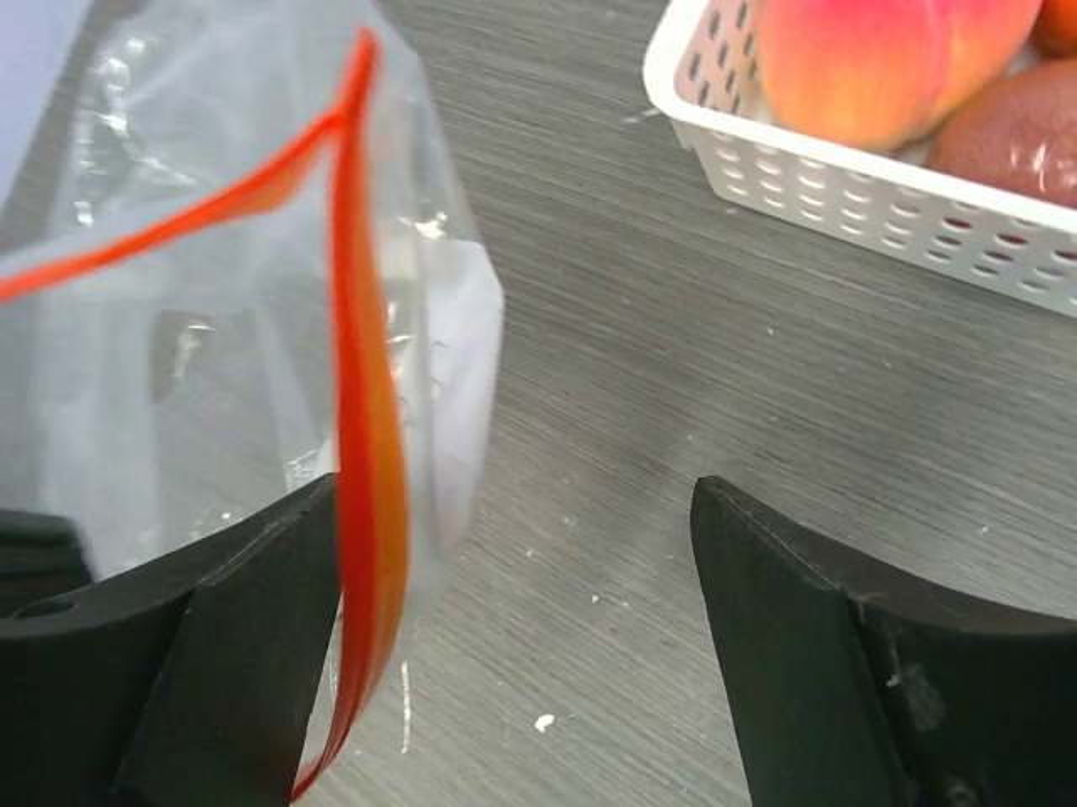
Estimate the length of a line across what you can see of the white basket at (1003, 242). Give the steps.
Real span: about 16.6 cm
Opposite edges: (653, 40), (1063, 313)
Apparent span = sqrt((1063 - 653)^2 + (313 - 40)^2) = 493 px
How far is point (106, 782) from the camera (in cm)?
6.8
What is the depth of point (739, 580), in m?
0.115
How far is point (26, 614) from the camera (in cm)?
7.4
